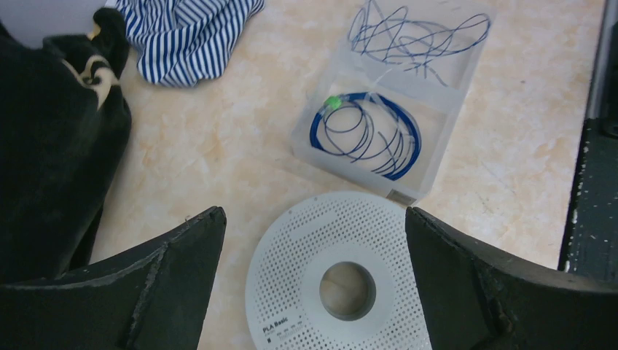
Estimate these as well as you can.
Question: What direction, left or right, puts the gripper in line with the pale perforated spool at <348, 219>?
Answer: right

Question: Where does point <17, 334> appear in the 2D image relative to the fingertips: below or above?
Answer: below

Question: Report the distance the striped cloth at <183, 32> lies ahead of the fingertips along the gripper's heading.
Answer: 35.3 centimeters

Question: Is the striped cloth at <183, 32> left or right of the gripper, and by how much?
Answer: 18.4 centimeters left

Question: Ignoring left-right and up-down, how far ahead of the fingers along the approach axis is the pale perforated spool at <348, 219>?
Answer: 9.3 centimeters

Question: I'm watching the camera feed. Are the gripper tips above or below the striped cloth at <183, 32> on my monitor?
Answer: below

